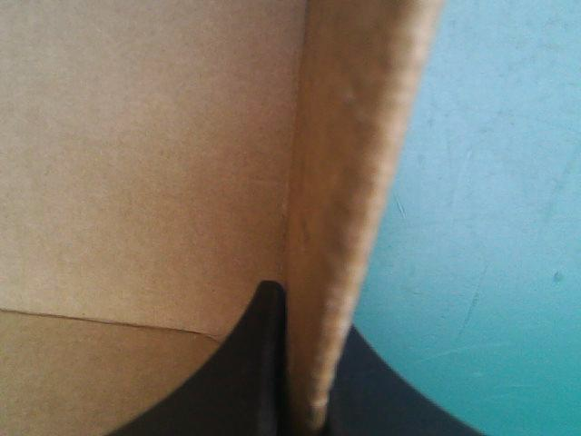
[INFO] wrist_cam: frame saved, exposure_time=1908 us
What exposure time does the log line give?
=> The log line gives an exposure time of 1908 us.
Measure the surface at (152, 172) to the point near (137, 136), straight line. I need it in cm. Format: JSON
=> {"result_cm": 1.4}
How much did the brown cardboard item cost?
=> Can't tell from the photo.
Which object, the surface at (307, 399) or the surface at (54, 255), has more distance to the camera? Format: JSON
=> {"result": "surface at (54, 255)"}
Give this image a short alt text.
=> Close-up of cardboard beside a blue-green surface
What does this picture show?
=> It is a close-up of brown cardboard, with a blurry upright edge in front, a scratched blue-green surface on the right and dark shapes at the bottom.
What's the depth to the surface at (152, 172)? I need it in cm. Format: JSON
=> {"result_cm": 17.1}
